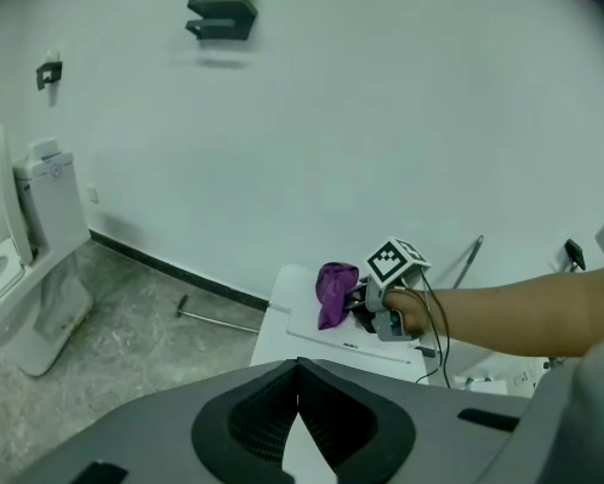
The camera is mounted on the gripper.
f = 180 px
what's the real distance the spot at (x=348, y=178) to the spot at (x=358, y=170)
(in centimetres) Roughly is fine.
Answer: 4
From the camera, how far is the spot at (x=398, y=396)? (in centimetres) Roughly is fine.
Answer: 6
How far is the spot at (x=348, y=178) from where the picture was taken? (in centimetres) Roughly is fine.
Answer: 54
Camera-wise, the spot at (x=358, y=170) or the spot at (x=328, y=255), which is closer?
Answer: spot at (x=358, y=170)
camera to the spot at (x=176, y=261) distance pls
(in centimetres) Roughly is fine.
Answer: 80
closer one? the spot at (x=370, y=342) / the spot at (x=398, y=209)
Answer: spot at (x=370, y=342)
